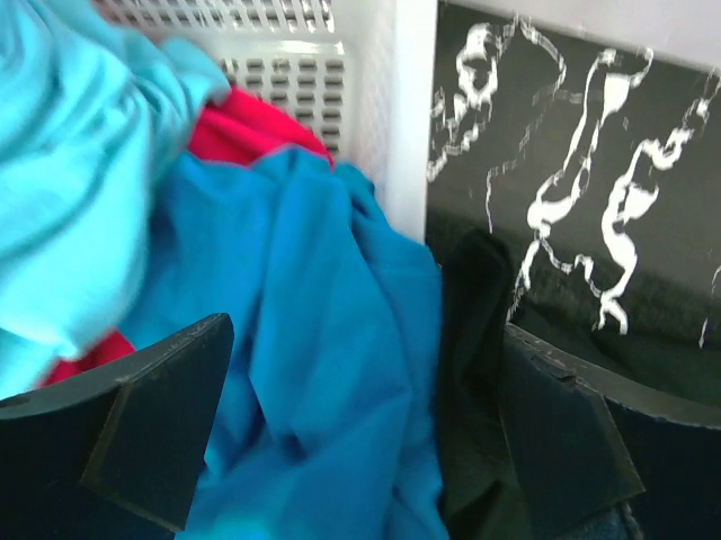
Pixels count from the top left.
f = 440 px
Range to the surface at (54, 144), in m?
approx. 0.165 meters
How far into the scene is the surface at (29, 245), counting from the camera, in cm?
approx. 15.0 centimeters
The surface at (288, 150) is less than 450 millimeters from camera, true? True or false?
true
